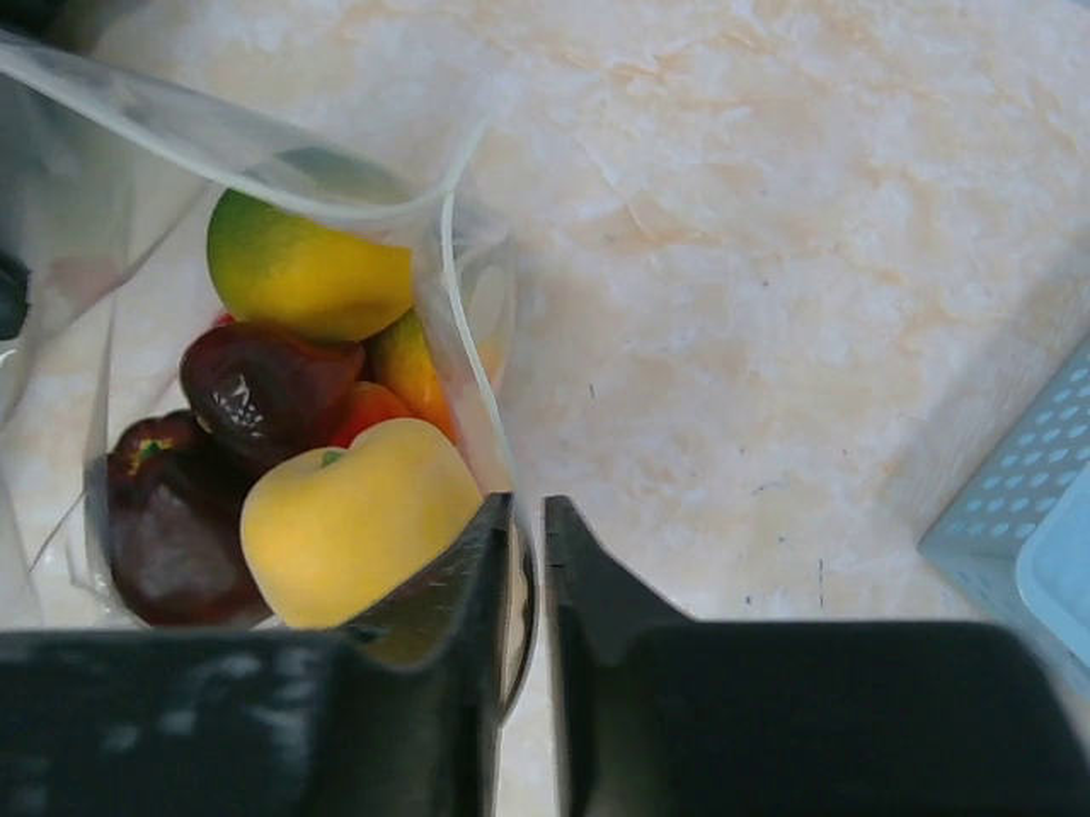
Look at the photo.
real distance the light blue basket at (1009, 540) to the yellow toy fruit at (343, 523) (cm) = 27
the dark maroon toy food at (266, 390) width (cm) = 5
